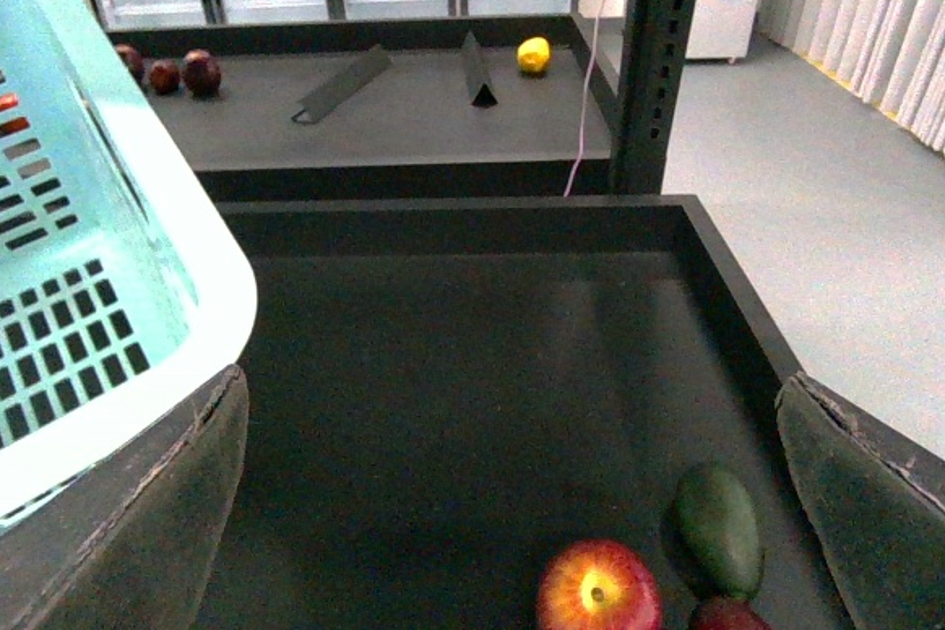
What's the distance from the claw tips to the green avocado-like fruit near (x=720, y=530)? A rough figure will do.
about 43 centimetres
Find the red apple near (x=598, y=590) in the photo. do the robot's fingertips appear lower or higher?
higher
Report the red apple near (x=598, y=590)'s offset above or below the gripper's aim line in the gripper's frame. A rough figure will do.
32 centimetres down
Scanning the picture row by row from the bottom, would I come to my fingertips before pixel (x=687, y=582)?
no
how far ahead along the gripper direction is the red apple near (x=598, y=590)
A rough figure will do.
about 16 centimetres
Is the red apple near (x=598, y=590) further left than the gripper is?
no
